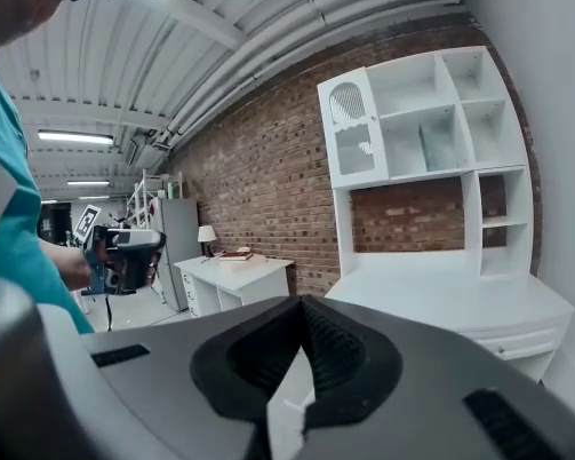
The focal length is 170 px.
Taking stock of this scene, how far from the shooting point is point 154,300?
240.4 cm

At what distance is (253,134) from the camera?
1.58m

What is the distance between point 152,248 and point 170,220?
7.127 feet

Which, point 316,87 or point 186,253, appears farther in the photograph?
point 186,253

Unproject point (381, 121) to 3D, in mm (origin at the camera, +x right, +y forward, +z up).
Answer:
(472, 705, 546)

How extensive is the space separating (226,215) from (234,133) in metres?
0.95

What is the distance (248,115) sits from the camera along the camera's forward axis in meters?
1.58

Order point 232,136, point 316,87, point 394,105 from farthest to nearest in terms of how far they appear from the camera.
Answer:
point 232,136, point 316,87, point 394,105

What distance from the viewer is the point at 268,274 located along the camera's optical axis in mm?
1265

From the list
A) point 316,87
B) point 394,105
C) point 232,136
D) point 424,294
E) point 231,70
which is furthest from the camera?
point 232,136

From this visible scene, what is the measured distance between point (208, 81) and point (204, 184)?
131.4 centimetres

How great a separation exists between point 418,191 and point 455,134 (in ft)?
1.29

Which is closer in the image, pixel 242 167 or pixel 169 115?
pixel 242 167

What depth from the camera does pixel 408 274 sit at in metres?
0.79

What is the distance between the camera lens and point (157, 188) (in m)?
2.17

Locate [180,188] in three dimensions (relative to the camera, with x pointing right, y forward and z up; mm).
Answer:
(-1772, 2566, 653)

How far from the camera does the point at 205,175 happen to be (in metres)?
2.20

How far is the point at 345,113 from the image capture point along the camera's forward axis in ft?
2.51

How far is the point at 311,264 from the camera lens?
141.2cm

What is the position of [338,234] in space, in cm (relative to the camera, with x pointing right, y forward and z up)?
(27.8, 90.9, -2.4)

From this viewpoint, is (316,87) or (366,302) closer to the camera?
(366,302)

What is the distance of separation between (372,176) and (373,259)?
21.46 inches

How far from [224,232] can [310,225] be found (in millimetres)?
1199
